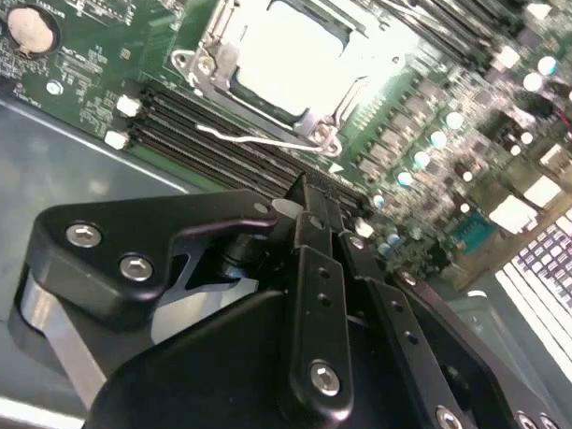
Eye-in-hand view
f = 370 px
**Question:** Please report the distance between the lens and pixel column 387, row 336. In cm, please. Round it. Just the number.
**Answer:** 8

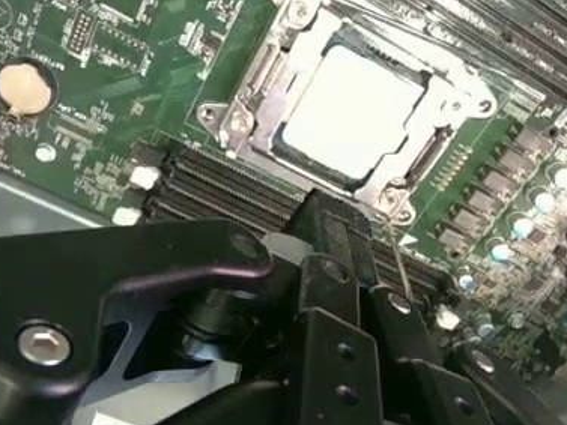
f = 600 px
**Question:** Please report the distance between the lens and pixel column 309, row 269. In cm, please. Round it. Just the number.
**Answer:** 12

